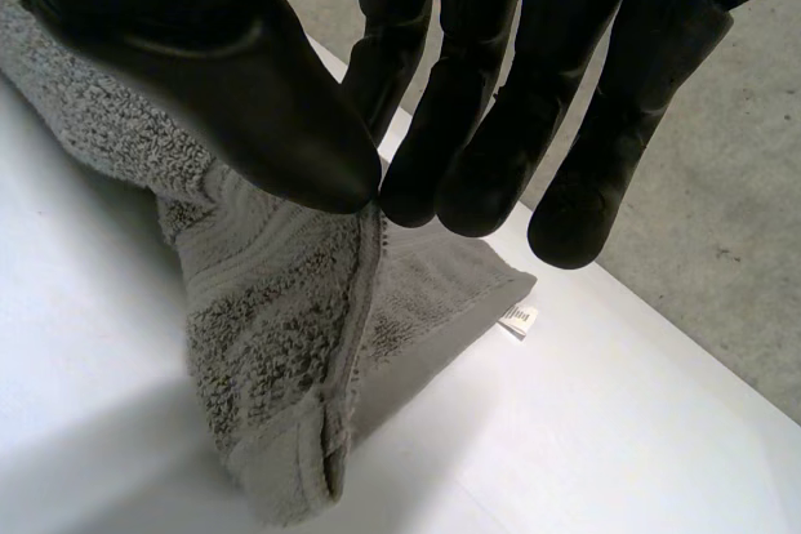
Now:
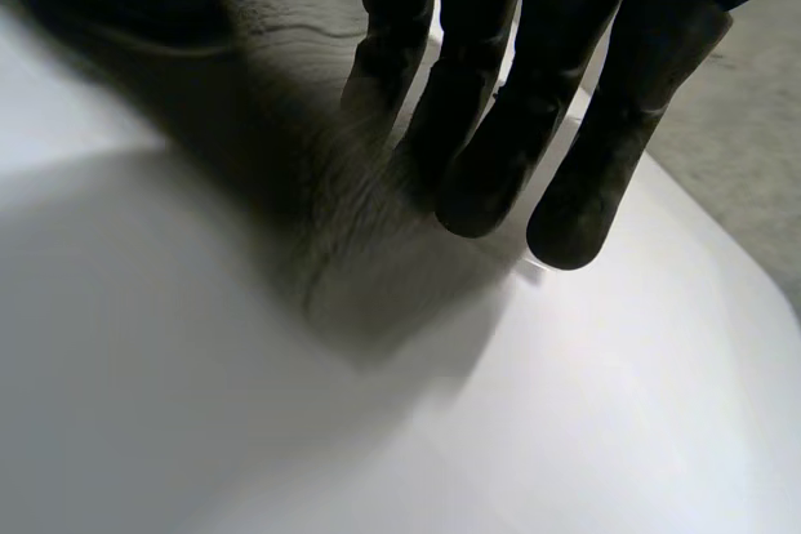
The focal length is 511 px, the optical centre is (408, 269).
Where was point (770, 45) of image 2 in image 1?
[766, 243]
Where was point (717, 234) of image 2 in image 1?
[754, 400]
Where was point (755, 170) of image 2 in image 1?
[776, 341]
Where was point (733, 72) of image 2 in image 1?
[740, 263]
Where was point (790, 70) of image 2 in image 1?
[786, 261]
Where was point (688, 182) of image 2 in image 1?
[718, 352]
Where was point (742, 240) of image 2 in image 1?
[778, 402]
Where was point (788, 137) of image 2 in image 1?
[799, 313]
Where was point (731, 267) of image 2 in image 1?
[774, 434]
